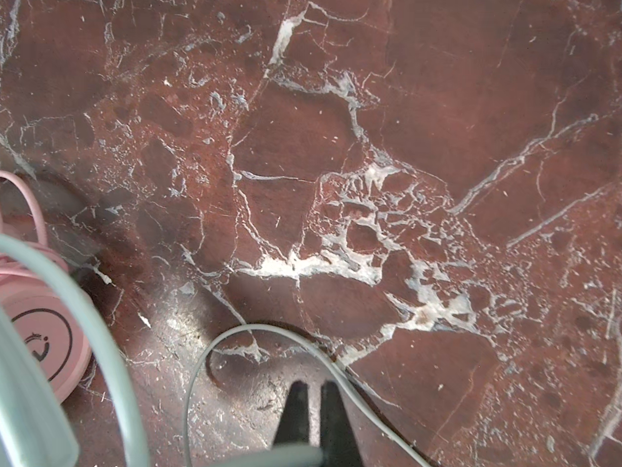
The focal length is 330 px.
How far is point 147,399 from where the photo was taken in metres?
0.30

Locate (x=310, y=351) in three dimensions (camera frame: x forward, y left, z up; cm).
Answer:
(26.4, 0.1, -8.4)

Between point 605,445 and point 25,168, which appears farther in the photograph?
point 25,168

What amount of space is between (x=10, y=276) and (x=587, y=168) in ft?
1.31

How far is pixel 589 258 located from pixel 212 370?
11.21 inches

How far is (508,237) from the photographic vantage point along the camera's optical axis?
22.7 cm

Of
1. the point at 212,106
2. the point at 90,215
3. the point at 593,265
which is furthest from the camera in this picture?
the point at 90,215

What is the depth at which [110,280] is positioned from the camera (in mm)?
296

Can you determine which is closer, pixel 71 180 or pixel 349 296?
pixel 349 296

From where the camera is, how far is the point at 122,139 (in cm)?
28.2

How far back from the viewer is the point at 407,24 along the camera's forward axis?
0.23 meters

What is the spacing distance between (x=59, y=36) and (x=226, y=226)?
0.23 meters

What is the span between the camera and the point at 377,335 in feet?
0.83

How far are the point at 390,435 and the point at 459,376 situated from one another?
0.215ft

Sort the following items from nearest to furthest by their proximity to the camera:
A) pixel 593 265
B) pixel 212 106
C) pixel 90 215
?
pixel 593 265 < pixel 212 106 < pixel 90 215

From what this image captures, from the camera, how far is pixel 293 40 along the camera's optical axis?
0.24 meters

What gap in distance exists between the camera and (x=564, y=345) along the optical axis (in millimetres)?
227

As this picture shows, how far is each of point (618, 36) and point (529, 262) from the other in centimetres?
14.5

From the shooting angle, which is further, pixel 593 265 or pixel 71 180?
pixel 71 180

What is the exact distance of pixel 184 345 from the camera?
0.29 meters

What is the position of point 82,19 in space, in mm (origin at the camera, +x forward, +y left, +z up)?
(281, 202, 177)

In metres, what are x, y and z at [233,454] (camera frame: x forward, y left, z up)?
(0.285, 0.064, -0.167)

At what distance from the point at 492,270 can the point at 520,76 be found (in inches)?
4.88
